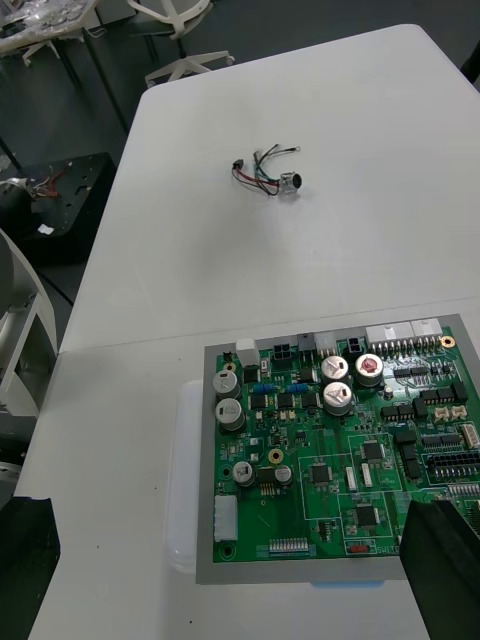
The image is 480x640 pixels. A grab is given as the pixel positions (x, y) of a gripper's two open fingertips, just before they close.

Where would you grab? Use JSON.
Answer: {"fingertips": [[196, 419], [272, 415]]}

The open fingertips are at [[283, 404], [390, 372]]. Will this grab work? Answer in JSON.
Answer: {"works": false, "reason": "blocked"}

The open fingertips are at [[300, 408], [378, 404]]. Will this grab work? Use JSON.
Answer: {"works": true}

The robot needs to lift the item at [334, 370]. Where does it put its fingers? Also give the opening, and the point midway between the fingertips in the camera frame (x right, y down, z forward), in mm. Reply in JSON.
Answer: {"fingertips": [[304, 350], [374, 433]], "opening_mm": 75, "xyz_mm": [69, 46, 265]}

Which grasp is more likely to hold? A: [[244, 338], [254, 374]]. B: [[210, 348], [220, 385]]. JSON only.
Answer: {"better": "A", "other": "misses"}

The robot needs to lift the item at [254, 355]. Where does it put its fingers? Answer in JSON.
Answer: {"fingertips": [[242, 326], [258, 388]]}

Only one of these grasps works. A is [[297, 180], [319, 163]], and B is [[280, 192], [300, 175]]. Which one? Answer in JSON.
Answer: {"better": "B", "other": "misses"}

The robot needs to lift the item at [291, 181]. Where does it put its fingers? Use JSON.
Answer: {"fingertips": [[267, 190], [308, 174]]}

